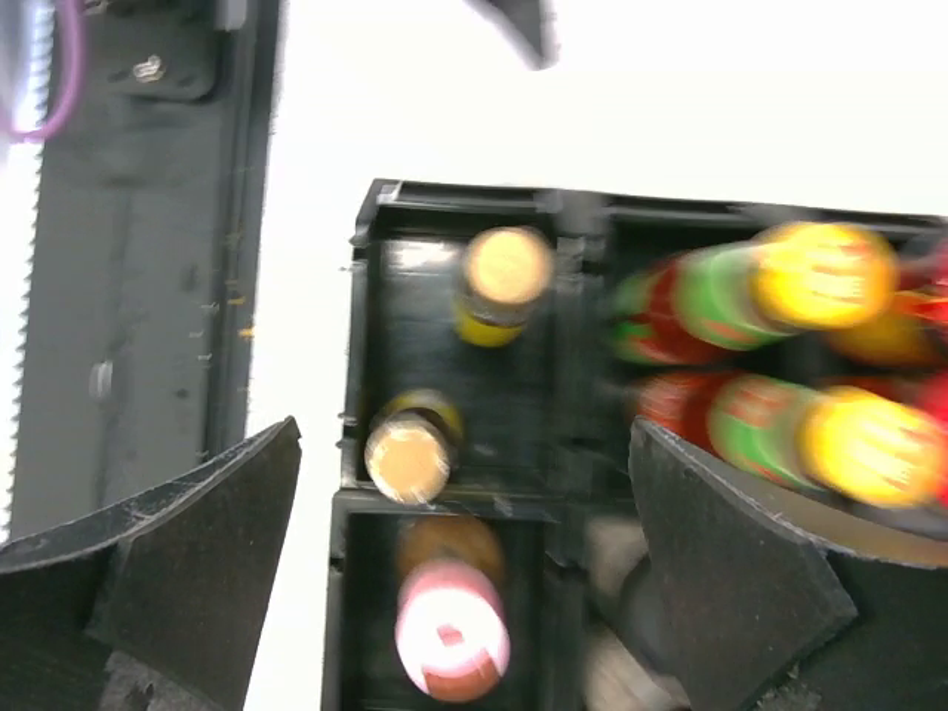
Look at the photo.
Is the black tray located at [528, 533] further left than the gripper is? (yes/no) No.
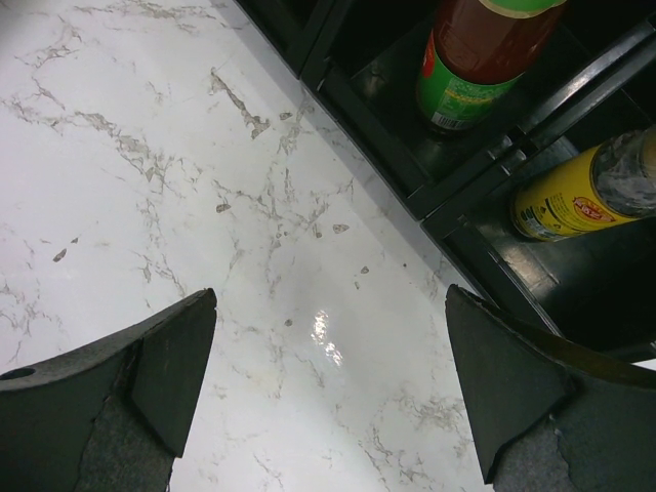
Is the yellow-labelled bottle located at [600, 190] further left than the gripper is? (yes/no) No.
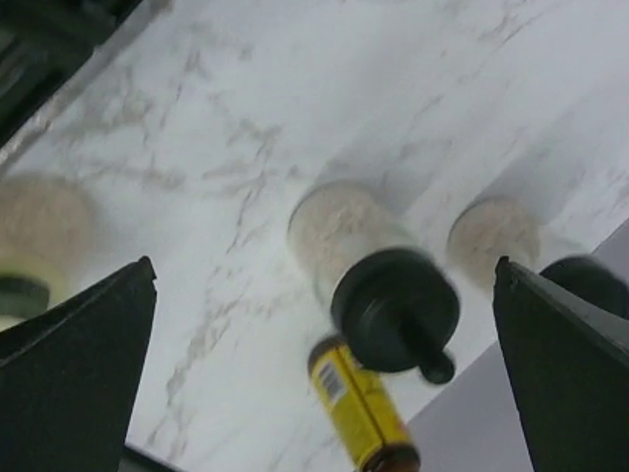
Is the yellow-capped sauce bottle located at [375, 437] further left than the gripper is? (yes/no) No.
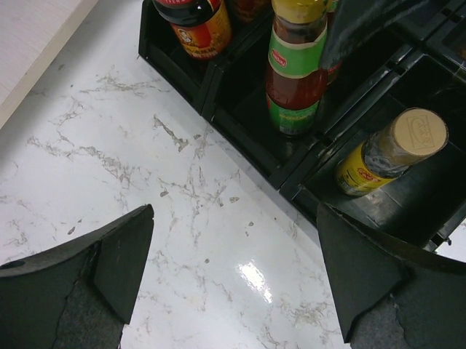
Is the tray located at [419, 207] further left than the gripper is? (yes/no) No.
